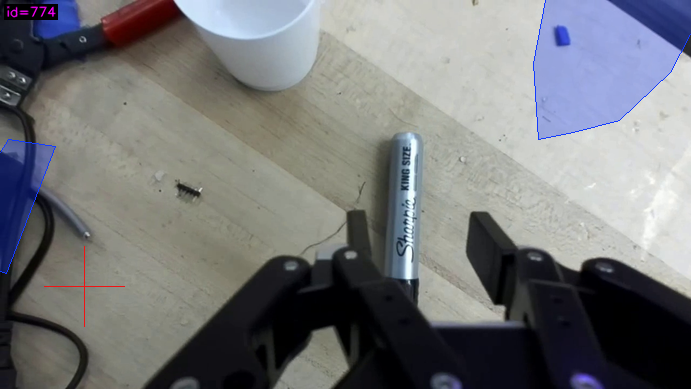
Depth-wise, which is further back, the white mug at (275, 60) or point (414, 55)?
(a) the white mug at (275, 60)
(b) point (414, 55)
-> (b)
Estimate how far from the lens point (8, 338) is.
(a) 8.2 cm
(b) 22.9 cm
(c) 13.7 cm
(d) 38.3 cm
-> (b)
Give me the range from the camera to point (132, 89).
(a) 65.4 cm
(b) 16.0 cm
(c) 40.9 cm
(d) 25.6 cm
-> (d)
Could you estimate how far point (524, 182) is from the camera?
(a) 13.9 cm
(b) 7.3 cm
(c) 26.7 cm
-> (c)
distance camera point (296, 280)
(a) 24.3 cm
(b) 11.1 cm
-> (b)
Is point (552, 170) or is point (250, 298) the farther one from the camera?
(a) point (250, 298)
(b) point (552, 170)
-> (b)
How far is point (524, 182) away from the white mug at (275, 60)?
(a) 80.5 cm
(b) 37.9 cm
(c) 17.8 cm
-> (c)
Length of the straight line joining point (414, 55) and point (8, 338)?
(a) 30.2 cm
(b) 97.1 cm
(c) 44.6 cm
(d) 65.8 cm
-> (a)
